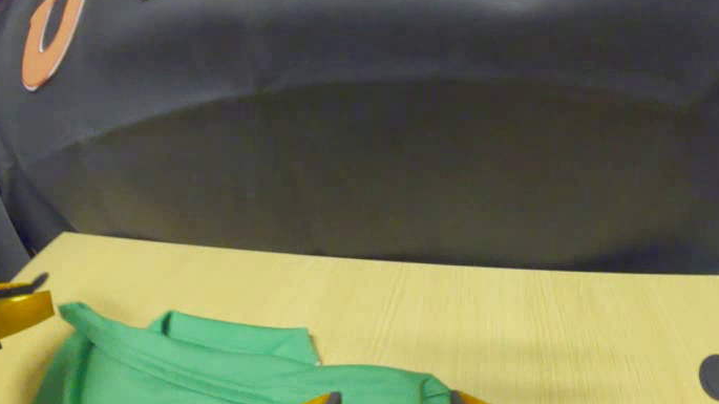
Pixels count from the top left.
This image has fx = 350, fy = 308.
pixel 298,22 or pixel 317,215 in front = pixel 298,22
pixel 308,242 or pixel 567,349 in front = pixel 567,349
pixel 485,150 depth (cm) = 23.5
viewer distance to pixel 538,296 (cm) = 24.0
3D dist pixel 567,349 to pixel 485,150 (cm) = 17.8
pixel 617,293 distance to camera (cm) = 22.4
